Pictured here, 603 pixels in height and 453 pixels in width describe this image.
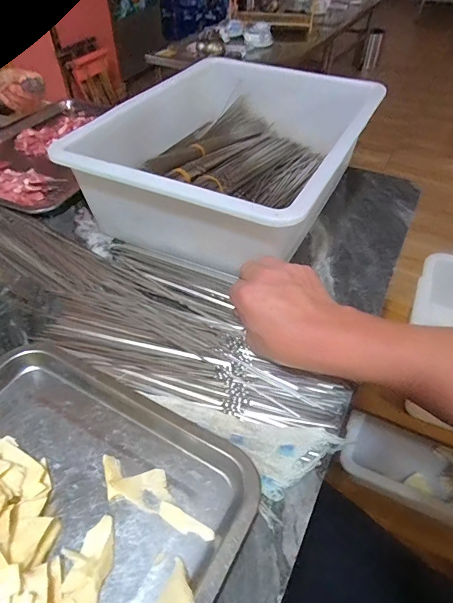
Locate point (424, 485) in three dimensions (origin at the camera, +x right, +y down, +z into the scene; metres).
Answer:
(0.321, 0.298, 0.652)

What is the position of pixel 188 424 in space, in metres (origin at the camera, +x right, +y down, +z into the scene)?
(-0.034, 0.112, 0.364)

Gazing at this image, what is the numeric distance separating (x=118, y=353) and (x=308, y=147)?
1.679 feet

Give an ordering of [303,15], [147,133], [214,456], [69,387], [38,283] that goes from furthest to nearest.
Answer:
1. [303,15]
2. [147,133]
3. [38,283]
4. [69,387]
5. [214,456]

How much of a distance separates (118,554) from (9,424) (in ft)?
0.513

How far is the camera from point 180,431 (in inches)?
14.23

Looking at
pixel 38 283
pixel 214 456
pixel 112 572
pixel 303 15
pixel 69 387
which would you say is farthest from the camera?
pixel 303 15

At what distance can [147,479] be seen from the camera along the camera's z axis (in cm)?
34.0

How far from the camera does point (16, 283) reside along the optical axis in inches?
19.65

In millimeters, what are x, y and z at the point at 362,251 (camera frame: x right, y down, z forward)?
(188, -69, 554)

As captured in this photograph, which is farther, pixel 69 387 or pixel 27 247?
pixel 27 247

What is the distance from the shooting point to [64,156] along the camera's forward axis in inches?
18.48

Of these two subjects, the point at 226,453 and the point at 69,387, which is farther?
the point at 69,387

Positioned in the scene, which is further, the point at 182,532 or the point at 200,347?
the point at 200,347

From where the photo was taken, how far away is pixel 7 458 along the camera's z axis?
0.343 m

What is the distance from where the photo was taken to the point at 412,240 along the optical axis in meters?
1.664

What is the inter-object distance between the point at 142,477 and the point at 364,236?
1.411ft

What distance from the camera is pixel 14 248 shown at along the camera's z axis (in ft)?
1.762

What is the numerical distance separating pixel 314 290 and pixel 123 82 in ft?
7.948

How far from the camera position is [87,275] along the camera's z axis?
505 millimetres

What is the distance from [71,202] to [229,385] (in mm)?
399

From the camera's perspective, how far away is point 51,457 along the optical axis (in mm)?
352

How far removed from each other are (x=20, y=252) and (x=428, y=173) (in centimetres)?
197.3
